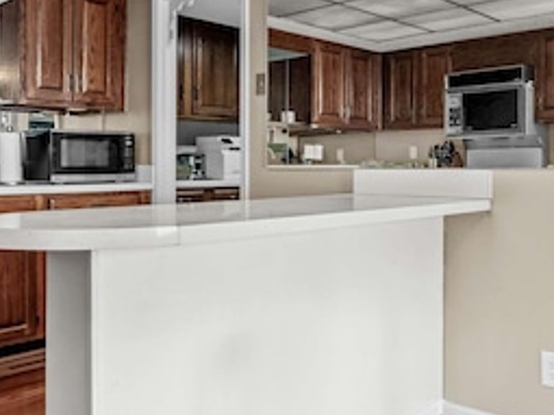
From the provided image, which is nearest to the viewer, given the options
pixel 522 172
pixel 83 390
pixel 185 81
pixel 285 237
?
pixel 83 390

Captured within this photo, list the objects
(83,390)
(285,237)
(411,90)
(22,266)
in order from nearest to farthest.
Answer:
(83,390) < (285,237) < (411,90) < (22,266)

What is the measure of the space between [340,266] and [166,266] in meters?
0.72

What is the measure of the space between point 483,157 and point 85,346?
68.8 inches

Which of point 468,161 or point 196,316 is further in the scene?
point 468,161

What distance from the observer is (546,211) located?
7.75 feet

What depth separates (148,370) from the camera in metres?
1.71

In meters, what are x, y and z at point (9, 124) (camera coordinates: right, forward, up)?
(-1.64, 4.36, 0.53)

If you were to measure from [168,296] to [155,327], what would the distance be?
8 cm

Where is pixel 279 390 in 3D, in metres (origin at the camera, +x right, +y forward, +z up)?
(0.02, 2.05, -0.55)

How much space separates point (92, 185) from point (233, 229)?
2661mm

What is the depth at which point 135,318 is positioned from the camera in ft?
5.49

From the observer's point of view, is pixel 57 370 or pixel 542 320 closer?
pixel 57 370

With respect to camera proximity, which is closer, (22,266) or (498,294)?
(498,294)

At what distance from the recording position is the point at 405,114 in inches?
122

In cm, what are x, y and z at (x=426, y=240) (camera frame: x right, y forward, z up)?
(61, 263, -13)

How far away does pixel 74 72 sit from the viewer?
4.22 metres

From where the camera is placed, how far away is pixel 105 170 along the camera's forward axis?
425 centimetres

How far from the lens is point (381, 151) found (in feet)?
10.2

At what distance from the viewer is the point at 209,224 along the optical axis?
5.01ft

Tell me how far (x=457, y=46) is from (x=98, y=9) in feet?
7.91

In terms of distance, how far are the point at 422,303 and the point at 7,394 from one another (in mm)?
1983

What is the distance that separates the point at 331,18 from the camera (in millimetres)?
3345
